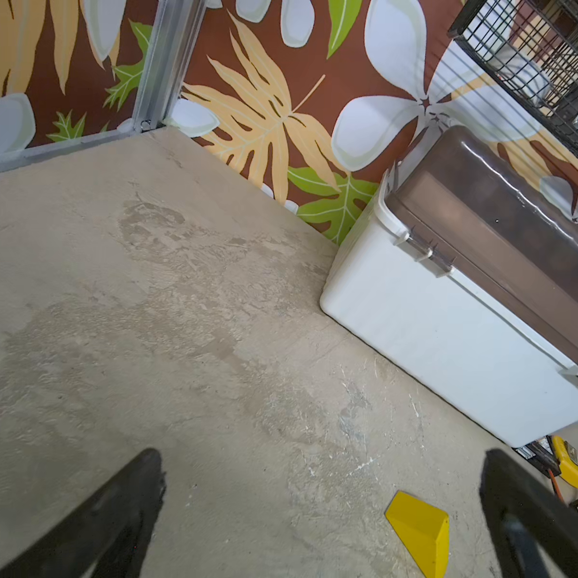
up/down move to align with the yellow block @ (418, 522) (tool frame) (centimetres; count up as positive) ... -17.1
L/R of the yellow block @ (418, 522) w.r.t. gripper ... right
fingertips to the yellow block @ (418, 522) along approach axis (centimetres) ... 8.1
